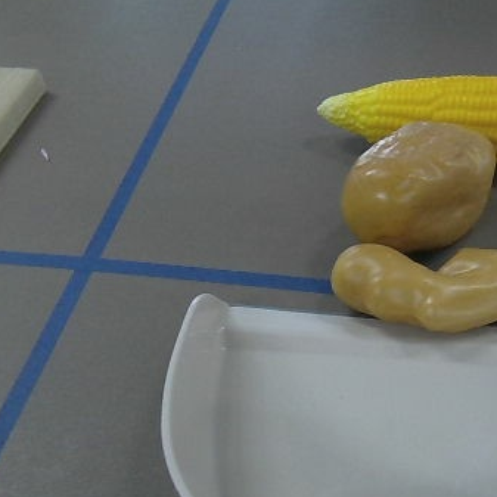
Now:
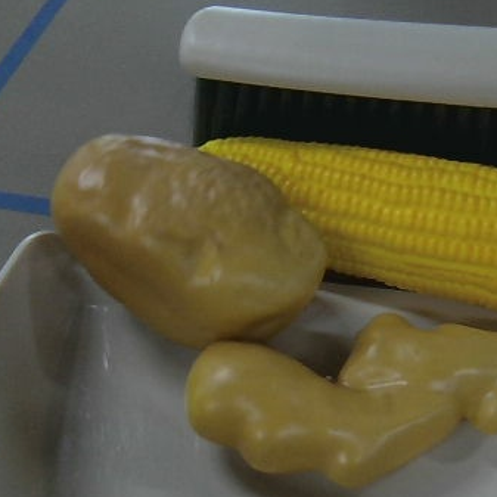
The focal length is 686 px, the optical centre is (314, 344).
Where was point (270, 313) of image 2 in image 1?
moved
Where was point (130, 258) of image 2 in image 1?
moved
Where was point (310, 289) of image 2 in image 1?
moved
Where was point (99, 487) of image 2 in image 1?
[264, 491]
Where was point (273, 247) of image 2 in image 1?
moved
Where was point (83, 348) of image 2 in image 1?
[236, 384]
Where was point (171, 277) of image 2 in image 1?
moved
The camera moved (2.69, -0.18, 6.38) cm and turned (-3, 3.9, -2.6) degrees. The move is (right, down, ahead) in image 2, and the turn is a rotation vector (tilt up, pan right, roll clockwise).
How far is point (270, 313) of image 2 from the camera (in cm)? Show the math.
Match in image 1: it moved, so can't triangulate
Depth ~ 21.0 cm
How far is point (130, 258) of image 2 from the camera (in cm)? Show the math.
Match in image 1: it moved, so can't triangulate
Depth ~ 20.5 cm
